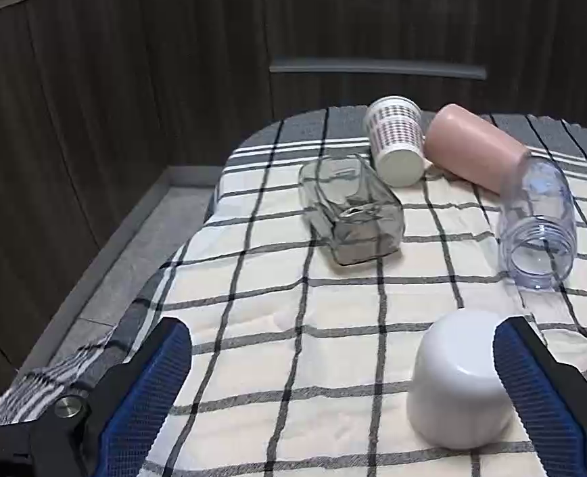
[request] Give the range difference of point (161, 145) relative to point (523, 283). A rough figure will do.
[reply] 991 mm
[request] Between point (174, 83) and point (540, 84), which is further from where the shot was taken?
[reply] point (174, 83)
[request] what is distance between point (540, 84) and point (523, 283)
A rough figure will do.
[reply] 910 mm
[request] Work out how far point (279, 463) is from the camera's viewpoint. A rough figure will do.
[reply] 217 mm
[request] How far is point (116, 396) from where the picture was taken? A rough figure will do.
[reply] 79 mm
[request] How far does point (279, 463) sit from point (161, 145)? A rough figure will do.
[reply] 1231 mm
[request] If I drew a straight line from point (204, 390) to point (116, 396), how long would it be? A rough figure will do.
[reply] 197 mm
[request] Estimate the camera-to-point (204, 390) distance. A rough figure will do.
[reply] 263 mm
